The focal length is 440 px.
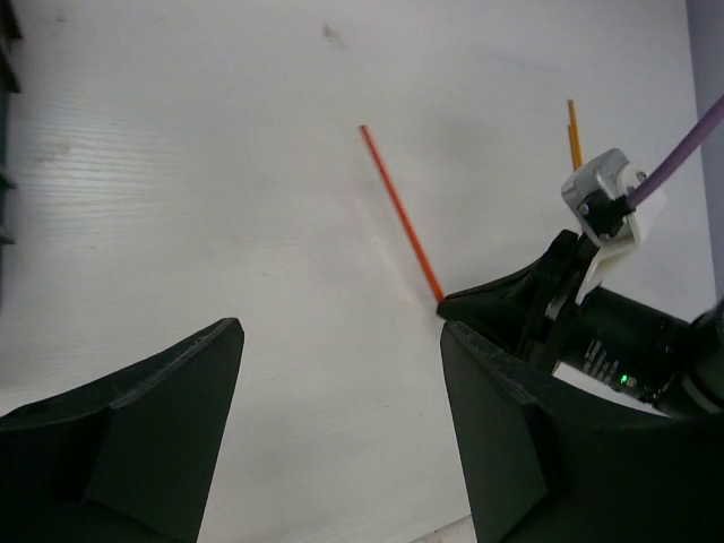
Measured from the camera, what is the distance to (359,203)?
36.9 cm

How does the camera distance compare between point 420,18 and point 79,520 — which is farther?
point 420,18

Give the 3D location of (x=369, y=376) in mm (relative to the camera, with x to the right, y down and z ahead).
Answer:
(10, 81, 365)

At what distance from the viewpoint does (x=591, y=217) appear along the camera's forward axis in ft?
0.751

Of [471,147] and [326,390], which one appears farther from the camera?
[471,147]

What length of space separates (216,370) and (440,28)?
0.415 m

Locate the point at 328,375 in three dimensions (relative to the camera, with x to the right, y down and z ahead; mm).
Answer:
(-23, 76, 348)

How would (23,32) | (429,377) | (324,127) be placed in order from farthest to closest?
(429,377) → (324,127) → (23,32)

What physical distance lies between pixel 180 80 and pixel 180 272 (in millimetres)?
133

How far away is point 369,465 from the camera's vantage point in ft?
1.186

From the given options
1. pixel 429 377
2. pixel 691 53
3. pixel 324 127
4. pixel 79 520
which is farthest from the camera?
pixel 691 53

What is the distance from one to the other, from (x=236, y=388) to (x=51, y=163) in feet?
0.609

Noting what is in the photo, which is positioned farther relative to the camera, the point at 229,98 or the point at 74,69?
the point at 229,98

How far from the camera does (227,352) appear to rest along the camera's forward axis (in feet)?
0.450

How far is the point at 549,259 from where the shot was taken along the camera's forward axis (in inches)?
10.70

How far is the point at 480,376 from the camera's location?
105 mm

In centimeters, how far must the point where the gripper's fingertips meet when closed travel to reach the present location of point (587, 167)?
17.0

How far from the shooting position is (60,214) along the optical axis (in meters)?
0.268

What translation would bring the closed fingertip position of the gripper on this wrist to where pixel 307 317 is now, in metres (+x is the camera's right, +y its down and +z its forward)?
(-0.033, 0.013, 0.193)

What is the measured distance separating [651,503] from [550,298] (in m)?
0.231

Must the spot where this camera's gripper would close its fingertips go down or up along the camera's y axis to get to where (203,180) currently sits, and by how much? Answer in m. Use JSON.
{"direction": "up", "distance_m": 0.086}

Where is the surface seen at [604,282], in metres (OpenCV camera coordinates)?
(0.294, 0.005, 0.523)

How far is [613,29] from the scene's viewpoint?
561 millimetres

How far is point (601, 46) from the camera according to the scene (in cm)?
54.7

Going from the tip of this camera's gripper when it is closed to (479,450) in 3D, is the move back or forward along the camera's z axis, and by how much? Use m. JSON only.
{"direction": "back", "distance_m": 0.043}

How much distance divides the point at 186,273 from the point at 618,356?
0.278 metres

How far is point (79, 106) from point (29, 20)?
0.054 meters
